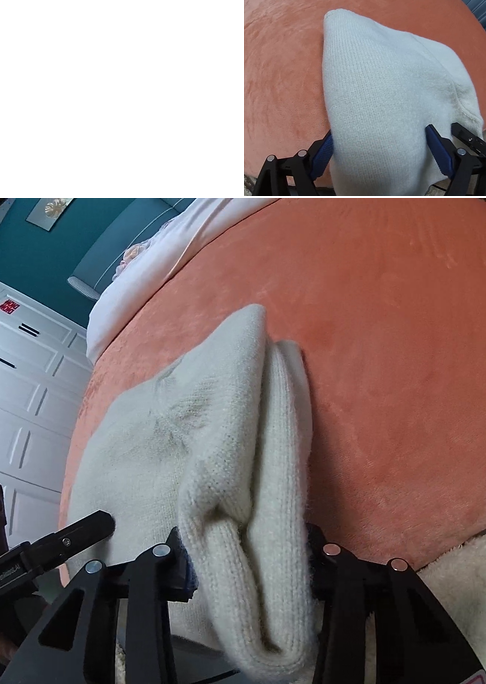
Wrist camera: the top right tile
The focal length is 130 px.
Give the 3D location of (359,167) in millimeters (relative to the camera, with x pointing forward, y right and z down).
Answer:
(96, -6, 59)

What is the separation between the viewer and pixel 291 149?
0.494 ft

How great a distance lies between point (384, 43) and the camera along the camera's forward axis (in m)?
0.14

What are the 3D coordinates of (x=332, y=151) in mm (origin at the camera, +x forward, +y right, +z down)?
(104, -30, 48)

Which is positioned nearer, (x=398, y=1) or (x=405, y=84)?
(x=405, y=84)

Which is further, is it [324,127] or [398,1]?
[398,1]

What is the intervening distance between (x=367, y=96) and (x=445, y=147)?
7.8 cm

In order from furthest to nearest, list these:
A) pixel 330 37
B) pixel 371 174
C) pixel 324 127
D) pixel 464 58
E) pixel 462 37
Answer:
pixel 462 37, pixel 464 58, pixel 324 127, pixel 330 37, pixel 371 174

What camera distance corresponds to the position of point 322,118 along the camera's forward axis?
0.17 meters

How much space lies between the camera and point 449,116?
0.15 m

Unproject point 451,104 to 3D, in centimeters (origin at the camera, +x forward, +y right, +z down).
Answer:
(15.5, 12.8, 1.1)

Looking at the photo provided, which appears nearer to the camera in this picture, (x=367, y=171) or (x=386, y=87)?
(x=367, y=171)

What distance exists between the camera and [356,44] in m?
0.13

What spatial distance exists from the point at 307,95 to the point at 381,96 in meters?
0.12

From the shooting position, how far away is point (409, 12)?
300mm

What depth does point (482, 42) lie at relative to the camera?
1.409 feet

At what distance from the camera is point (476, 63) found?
1.041ft

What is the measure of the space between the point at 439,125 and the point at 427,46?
136 mm

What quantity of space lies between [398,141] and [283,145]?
6.40 inches

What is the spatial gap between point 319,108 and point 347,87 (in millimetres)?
84

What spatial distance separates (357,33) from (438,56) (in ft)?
0.47

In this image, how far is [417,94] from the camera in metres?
0.13

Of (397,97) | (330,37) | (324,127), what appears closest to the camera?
(397,97)
